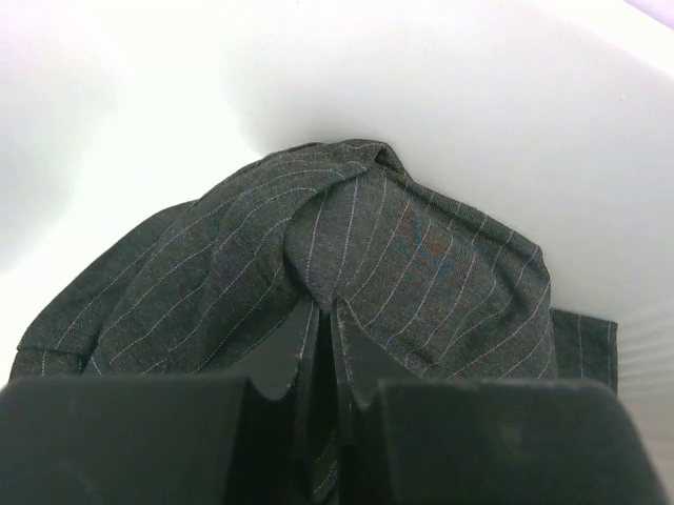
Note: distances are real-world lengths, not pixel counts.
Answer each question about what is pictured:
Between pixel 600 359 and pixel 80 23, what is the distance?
0.856 feet

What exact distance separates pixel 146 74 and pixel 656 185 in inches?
8.32

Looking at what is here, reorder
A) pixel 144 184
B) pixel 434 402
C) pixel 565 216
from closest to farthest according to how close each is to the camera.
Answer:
1. pixel 434 402
2. pixel 565 216
3. pixel 144 184

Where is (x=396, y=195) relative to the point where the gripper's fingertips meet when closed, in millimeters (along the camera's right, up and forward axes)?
(30, 43, 23)

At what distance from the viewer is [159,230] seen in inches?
7.14

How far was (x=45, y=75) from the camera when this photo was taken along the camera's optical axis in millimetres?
157

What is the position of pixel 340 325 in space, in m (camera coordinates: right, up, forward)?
(0.003, -0.019, 0.111)

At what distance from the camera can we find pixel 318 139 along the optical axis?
7.96 inches

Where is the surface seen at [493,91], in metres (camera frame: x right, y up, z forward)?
(0.055, 0.055, 0.136)

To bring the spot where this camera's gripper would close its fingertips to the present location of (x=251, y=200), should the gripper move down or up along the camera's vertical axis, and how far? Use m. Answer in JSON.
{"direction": "up", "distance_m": 0.039}

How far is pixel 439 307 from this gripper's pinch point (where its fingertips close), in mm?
49

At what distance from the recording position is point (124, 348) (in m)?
0.145

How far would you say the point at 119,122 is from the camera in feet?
0.662

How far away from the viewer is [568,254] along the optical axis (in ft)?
0.552

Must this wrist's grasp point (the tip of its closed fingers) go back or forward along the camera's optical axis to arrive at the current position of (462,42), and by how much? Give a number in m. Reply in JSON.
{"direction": "back", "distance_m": 0.020}

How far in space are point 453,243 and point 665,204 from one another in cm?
7.1

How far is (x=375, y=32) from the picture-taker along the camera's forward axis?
14.3 cm

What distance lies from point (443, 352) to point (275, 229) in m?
0.083

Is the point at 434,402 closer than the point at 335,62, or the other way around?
the point at 434,402

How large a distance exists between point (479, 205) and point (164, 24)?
6.24 inches

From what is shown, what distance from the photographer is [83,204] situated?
0.679 feet

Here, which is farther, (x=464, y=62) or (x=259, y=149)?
(x=259, y=149)

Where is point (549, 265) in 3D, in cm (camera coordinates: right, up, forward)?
(9.6, -0.4, 17.8)

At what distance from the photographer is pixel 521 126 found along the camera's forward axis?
139 millimetres

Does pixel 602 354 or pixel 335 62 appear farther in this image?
pixel 602 354

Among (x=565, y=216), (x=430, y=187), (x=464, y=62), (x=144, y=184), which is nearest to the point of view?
(x=464, y=62)

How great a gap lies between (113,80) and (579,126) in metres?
0.188
